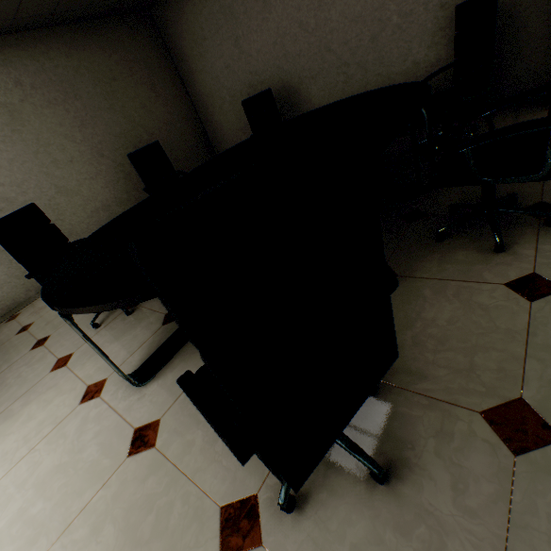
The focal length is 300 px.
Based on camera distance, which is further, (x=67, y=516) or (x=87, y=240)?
(x=87, y=240)

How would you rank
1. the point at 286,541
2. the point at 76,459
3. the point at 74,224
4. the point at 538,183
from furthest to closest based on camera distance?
the point at 74,224
the point at 538,183
the point at 76,459
the point at 286,541

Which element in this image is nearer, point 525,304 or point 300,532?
point 300,532

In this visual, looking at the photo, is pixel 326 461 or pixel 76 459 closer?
pixel 326 461

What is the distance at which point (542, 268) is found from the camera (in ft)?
5.14

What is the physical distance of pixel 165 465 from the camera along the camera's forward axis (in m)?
1.44

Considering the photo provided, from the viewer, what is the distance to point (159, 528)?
1.22m

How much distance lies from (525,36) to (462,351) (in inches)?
146

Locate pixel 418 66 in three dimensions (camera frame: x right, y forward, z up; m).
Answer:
(1.75, 3.71, 2.58)

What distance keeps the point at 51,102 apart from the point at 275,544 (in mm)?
5709

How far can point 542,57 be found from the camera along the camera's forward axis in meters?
3.12

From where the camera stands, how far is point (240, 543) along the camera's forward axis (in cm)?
109

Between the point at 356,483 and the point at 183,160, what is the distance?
20.0ft

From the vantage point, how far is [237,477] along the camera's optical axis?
1276 mm

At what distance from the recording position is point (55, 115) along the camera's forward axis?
431 centimetres

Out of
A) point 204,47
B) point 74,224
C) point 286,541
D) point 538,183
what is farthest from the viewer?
point 204,47

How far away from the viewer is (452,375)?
1298 millimetres

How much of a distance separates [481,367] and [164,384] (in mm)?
1698

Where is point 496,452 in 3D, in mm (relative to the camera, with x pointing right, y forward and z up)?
(740, 1038, -592)

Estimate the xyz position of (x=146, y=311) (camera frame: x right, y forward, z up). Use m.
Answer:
(-1.19, 2.76, -0.33)

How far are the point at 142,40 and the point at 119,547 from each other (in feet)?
22.1

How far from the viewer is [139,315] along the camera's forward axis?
276 centimetres

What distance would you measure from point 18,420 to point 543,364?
3.12m
